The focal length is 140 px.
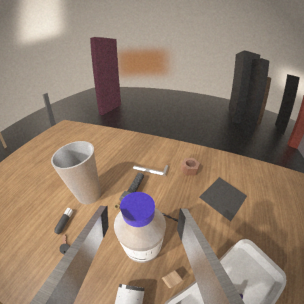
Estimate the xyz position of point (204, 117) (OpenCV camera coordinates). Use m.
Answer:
(0.920, -0.602, 2.358)

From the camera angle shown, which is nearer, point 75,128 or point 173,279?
point 173,279

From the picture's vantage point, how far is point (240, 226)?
0.669 ft

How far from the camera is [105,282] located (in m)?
0.134

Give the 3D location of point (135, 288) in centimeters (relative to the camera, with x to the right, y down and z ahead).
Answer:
(-1.7, 16.0, 11.3)

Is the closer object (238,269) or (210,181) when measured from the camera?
(238,269)

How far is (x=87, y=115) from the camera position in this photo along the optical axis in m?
2.503

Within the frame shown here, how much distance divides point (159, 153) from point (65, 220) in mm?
278

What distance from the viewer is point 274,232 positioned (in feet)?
0.582

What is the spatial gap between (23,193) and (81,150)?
21.8 cm

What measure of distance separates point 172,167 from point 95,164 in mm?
184

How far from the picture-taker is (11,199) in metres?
0.220

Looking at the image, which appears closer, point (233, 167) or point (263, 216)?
point (263, 216)

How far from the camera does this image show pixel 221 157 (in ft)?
1.217

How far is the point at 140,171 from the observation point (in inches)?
12.86

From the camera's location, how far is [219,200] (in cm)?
25.4

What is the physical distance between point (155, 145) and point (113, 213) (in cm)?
23.8
